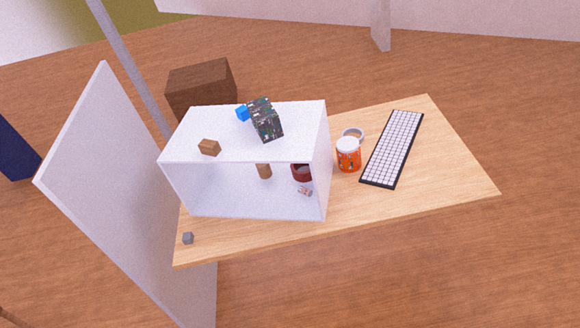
The jar at (349, 154) sits 128 cm from the camera.
The range from the camera to the spot at (198, 128) is 124 cm.
The z-distance from the camera to the spot at (214, 173) is 149 cm.
Measured from the camera, the keyboard at (392, 149) is 137 cm away.
The distance of the jar at (349, 154) from the keyboard at (392, 149) is about 20 cm.
From where the picture was taken, the cylinder at (264, 170) is about 137 cm away.
The depth of the spot at (176, 154) is 116 cm.
